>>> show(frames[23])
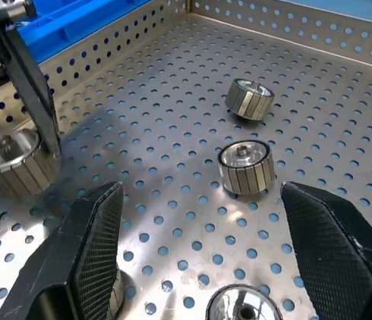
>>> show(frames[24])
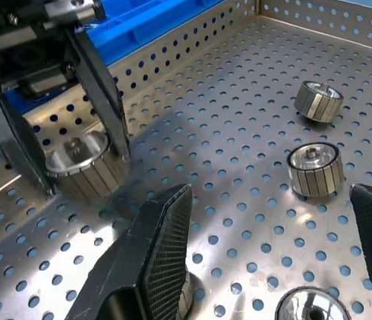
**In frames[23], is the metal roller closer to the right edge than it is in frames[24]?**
no

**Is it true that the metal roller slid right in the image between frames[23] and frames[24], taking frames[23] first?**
yes

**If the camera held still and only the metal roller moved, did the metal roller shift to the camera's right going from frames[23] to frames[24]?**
yes

